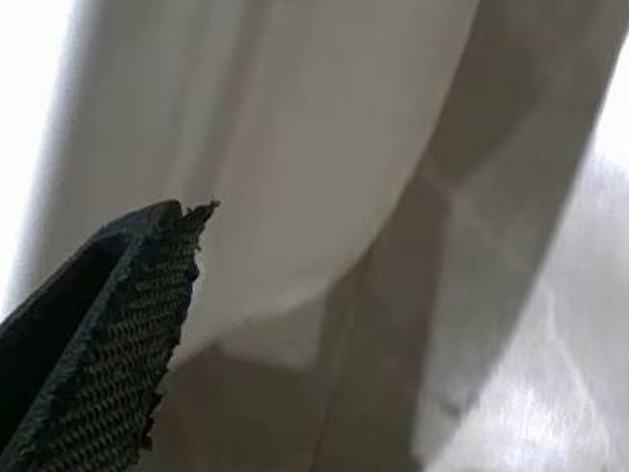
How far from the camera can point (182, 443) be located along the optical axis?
67.5cm

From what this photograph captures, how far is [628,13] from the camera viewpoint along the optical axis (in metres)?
0.55

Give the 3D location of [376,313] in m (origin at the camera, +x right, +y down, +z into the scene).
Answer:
(0.038, 0.046, 0.619)

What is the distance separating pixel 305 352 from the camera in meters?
0.64

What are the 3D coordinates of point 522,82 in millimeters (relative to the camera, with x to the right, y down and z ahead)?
(117, -86, 576)

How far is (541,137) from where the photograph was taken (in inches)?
22.61

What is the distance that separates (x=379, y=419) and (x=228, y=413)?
9.9 cm

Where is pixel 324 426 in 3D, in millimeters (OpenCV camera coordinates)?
(8, 116, 636)

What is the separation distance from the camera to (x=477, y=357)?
0.60 m

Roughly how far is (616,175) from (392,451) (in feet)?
0.70

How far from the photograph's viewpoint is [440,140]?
596 millimetres

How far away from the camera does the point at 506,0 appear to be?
57.6 centimetres

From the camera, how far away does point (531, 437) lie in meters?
0.59

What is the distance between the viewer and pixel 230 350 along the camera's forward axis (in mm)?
653
